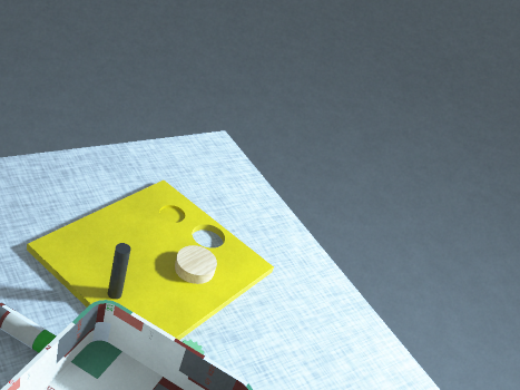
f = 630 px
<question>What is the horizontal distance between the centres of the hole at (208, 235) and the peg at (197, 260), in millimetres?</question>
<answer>52 mm</answer>
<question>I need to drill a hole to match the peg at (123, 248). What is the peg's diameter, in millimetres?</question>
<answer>13 mm</answer>
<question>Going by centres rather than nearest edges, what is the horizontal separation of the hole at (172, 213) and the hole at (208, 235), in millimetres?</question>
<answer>47 mm</answer>
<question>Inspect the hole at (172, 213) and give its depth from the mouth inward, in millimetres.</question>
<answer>4 mm</answer>
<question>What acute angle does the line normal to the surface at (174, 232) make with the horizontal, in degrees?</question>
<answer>90°</answer>
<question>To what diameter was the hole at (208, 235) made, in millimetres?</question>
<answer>35 mm</answer>
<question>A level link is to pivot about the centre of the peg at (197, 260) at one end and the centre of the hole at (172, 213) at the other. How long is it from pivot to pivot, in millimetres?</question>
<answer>79 mm</answer>
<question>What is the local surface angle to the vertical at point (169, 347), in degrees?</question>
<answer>1°</answer>
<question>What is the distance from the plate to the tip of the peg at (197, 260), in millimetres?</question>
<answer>12 mm</answer>
